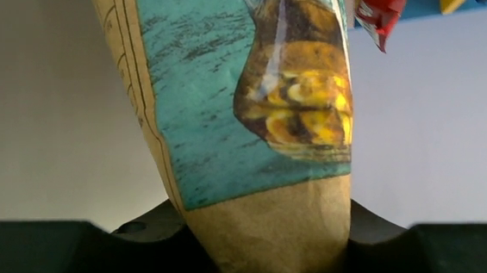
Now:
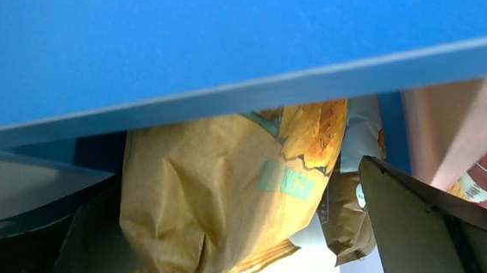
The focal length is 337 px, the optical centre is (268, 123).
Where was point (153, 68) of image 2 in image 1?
out of view
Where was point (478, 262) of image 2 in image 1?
on the gripper
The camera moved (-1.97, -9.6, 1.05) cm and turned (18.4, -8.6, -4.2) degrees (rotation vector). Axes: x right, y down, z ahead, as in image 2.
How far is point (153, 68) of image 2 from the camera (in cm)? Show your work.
Same point in image 1: out of view, so can't triangulate
Depth: about 6.3 cm
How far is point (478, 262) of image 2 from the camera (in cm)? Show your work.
Same point in image 1: it moves with the camera, so can't triangulate
Depth: about 7.1 cm
